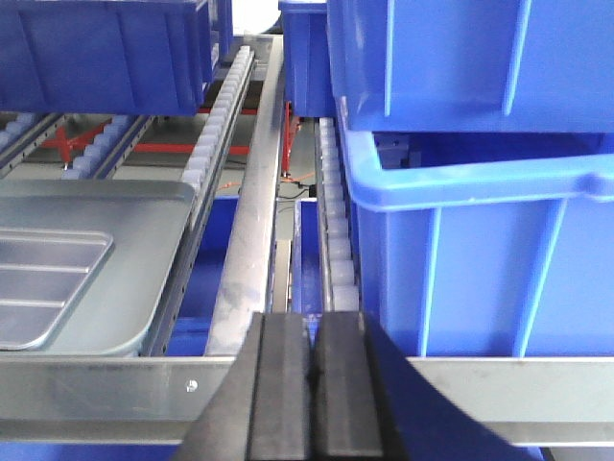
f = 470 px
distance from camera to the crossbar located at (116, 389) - 32 centimetres
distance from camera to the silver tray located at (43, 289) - 40 centimetres
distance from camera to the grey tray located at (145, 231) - 47 centimetres
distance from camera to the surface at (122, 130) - 74 centimetres
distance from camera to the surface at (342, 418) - 8 centimetres
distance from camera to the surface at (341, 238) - 49 centimetres
